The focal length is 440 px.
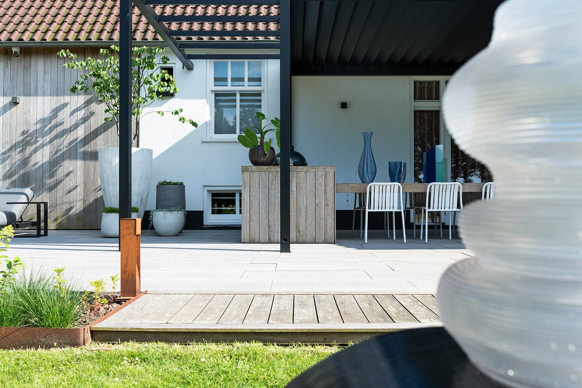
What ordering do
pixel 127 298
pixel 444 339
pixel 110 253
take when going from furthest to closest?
pixel 110 253
pixel 127 298
pixel 444 339

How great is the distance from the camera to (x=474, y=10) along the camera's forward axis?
5543 mm

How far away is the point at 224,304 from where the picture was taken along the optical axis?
94.0 inches

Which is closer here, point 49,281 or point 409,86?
point 49,281

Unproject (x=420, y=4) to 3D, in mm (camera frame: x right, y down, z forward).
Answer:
(1560, -2280, 5363)

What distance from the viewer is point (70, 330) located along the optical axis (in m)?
2.00

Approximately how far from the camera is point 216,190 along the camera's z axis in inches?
311

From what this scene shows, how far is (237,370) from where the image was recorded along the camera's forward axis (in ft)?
5.68

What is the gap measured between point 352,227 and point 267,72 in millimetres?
3103

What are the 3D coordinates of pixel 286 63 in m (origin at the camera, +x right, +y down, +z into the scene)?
(-0.05, -1.37, 4.66)

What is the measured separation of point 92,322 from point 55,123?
22.1 feet

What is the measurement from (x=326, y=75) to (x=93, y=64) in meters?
3.77

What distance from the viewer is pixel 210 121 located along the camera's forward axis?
310 inches

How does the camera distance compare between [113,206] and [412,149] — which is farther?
[412,149]

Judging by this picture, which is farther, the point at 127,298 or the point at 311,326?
the point at 127,298

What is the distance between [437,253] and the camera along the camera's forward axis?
181 inches

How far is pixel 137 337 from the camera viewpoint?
2.02 meters

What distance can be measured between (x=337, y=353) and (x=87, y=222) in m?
8.02

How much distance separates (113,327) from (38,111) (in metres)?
7.09

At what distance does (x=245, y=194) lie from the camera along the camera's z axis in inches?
216

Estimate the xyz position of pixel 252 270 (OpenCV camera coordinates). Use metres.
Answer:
(-0.31, 0.61, 3.55)

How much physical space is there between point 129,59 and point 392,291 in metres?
3.69

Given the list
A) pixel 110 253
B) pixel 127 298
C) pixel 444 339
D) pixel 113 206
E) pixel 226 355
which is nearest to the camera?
pixel 444 339
